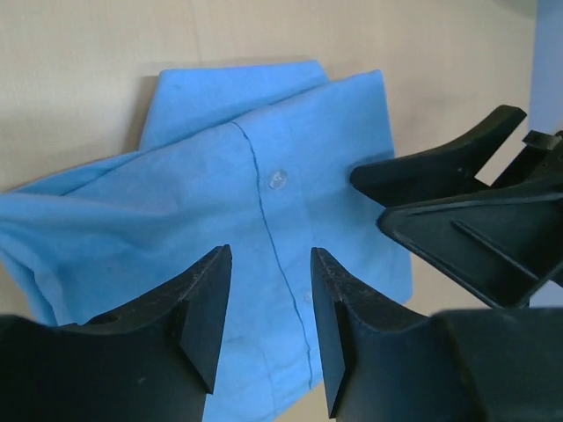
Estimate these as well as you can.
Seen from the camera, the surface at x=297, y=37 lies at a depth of 24.3 centimetres.
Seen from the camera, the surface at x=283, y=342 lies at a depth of 23.0 centimetres.
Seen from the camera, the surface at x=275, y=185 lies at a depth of 21.1 centimetres.
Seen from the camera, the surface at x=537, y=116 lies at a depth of 58.6 centimetres.
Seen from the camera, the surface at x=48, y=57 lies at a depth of 15.6 centimetres.
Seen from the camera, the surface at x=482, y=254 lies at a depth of 17.1 centimetres.
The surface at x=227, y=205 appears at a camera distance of 19.3 centimetres.
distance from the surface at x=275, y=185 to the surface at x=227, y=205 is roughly 3.4 centimetres
